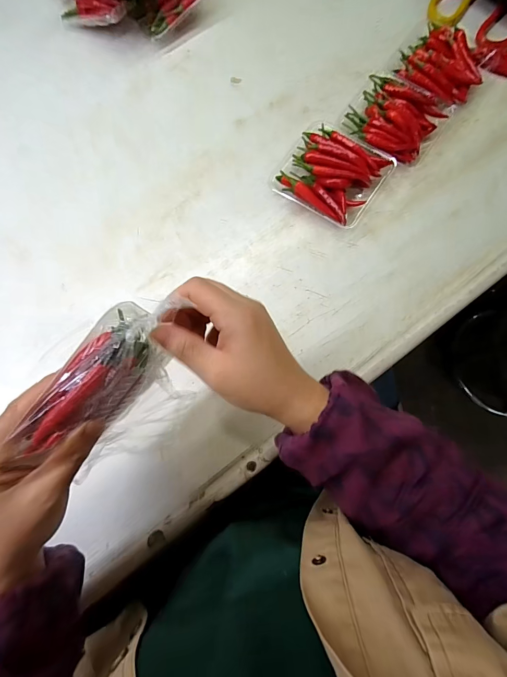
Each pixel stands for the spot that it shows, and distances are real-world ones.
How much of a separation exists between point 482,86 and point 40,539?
2.393 feet

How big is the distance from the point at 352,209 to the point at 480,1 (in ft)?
1.50

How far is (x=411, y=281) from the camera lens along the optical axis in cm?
43.1

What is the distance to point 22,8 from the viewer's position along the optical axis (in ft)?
1.83

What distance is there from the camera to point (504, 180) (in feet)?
1.55

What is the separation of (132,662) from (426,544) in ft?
0.68

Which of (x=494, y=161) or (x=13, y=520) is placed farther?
(x=494, y=161)

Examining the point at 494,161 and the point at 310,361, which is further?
the point at 494,161

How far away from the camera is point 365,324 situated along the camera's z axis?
0.41 metres

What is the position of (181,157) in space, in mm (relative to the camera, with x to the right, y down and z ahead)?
(-100, -253, 483)

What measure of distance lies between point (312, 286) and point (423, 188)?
0.684 ft

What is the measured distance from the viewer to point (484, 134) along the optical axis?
0.49m

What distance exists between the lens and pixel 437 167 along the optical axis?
0.47 metres

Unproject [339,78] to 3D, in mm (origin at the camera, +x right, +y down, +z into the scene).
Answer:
(129, -389, 517)

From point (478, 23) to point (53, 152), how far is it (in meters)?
0.69

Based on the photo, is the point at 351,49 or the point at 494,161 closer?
the point at 494,161

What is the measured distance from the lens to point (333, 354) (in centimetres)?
40.6

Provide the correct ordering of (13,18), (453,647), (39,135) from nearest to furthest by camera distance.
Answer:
(453,647) → (39,135) → (13,18)

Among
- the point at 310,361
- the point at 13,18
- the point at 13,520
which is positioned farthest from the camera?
the point at 13,18

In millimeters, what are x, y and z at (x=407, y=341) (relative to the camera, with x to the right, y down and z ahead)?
(171, 3, 385)

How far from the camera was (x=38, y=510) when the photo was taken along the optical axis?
0.712 ft

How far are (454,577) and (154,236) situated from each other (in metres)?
0.45

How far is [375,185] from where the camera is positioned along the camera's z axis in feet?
1.50
